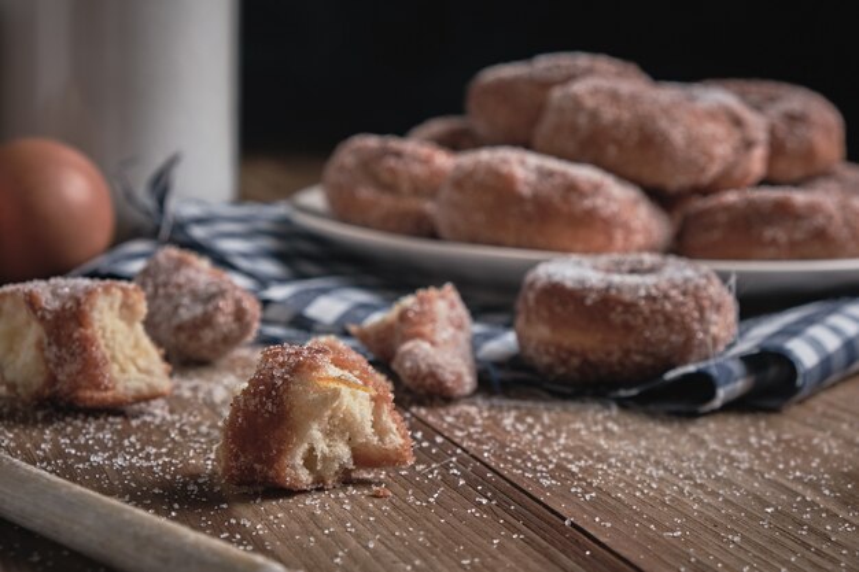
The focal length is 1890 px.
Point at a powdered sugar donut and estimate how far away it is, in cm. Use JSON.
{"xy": [656, 133], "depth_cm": 69.3}
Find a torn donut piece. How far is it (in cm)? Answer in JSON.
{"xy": [312, 420], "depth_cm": 48.8}
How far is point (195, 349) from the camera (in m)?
0.586
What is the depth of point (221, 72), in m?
0.790
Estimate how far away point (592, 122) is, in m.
0.699
